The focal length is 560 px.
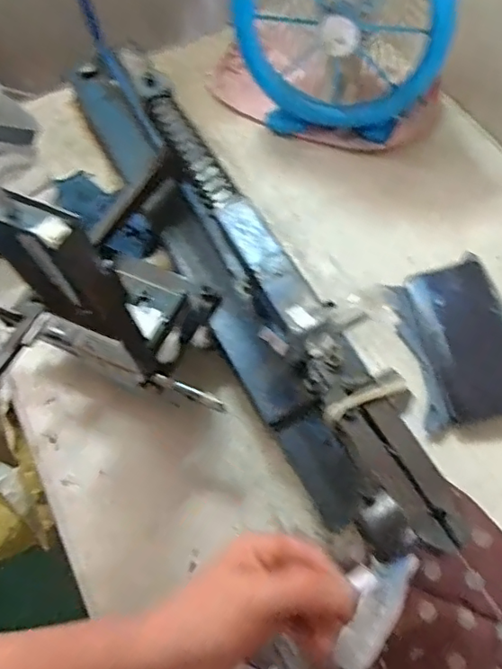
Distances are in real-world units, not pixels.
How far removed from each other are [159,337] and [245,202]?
0.127 m

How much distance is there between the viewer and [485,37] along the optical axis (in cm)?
61.8

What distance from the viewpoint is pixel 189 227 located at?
594 millimetres

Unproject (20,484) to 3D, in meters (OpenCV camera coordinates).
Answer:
(-0.236, 0.155, 0.597)

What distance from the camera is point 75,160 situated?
27.27 inches

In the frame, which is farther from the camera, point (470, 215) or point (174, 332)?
point (470, 215)

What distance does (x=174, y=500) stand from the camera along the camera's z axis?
50.5 cm

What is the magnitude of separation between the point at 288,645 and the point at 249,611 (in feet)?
0.506

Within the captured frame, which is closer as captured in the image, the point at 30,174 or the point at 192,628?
the point at 192,628

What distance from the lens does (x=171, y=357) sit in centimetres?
47.1

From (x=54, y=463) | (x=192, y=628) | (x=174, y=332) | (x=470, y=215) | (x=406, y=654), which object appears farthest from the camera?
(x=470, y=215)

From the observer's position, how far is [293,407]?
475 mm

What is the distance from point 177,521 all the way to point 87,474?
0.096 metres

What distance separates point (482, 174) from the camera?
64.9 cm

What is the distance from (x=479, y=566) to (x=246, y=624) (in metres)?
0.186

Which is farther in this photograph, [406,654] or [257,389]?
[257,389]

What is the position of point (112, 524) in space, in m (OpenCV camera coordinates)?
(-0.121, 0.168, 0.502)

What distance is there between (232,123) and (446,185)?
277mm

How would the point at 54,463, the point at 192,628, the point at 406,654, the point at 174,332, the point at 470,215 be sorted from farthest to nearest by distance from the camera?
the point at 470,215
the point at 54,463
the point at 174,332
the point at 406,654
the point at 192,628

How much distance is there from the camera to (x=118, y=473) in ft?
1.721

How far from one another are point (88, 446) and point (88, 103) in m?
0.448

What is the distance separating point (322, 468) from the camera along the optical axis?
17.97 inches

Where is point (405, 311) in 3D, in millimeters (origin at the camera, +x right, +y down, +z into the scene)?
(155, -22, 543)
